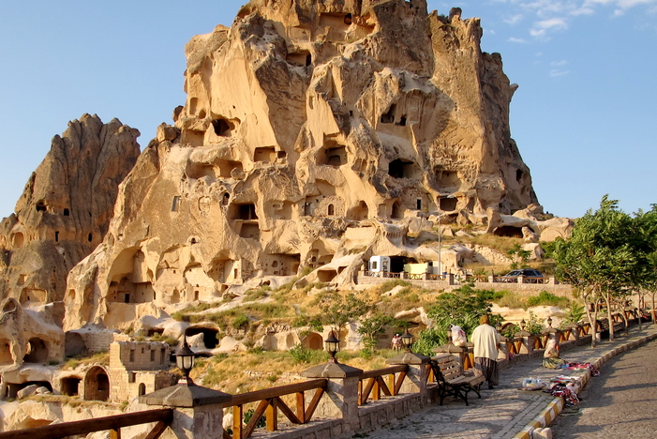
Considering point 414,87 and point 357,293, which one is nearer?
point 357,293

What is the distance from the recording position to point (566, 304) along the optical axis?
33.0m

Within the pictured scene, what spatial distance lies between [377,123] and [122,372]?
33.9 m

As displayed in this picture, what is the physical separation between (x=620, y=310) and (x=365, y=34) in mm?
38446

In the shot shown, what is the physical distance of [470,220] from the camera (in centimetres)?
5244

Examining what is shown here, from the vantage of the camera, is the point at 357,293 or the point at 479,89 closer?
the point at 357,293

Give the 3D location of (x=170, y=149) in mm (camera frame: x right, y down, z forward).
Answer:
(-14322, -6299, 57585)

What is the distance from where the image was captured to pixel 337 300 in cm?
3952

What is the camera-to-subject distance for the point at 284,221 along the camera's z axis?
5310 centimetres

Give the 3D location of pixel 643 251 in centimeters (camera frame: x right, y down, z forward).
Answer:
(1243, 130, 2589)

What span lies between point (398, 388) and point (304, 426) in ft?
13.0

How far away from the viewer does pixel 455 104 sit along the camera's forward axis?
59.0 meters

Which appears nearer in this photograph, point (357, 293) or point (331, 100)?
point (357, 293)

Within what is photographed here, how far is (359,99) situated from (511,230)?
55.8 ft

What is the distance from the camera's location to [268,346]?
37.4m

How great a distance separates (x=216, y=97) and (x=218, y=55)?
3729 millimetres

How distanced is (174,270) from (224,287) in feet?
19.8

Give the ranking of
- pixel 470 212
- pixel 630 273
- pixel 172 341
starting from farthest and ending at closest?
pixel 470 212 > pixel 172 341 > pixel 630 273

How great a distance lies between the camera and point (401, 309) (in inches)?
1398

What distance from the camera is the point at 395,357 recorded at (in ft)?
42.2

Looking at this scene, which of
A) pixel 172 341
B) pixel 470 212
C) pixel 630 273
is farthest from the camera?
pixel 470 212

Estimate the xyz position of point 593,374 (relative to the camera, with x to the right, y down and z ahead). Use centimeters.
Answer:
(678, 398, 1654)

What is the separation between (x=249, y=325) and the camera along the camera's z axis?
39308mm
